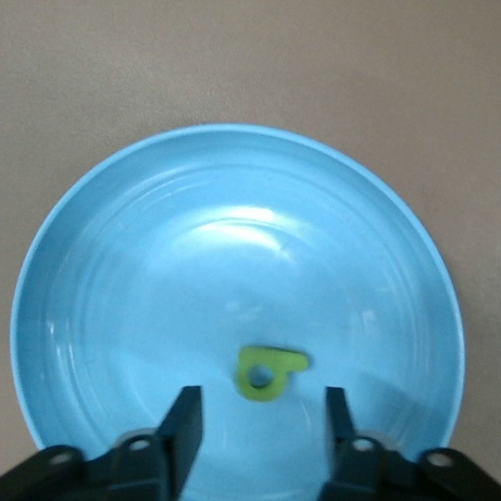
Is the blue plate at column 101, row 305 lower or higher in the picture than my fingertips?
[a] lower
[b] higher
[b] higher
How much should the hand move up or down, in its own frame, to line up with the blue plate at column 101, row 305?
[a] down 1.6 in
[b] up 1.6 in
[b] up 1.6 in
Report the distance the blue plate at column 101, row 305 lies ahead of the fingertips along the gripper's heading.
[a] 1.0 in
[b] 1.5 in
[b] 1.5 in
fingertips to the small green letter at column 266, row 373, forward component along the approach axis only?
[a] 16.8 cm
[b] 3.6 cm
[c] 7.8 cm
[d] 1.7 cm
[b] 3.6 cm
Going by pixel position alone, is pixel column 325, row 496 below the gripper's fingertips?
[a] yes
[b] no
[a] yes
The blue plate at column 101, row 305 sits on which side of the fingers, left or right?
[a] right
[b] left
[b] left
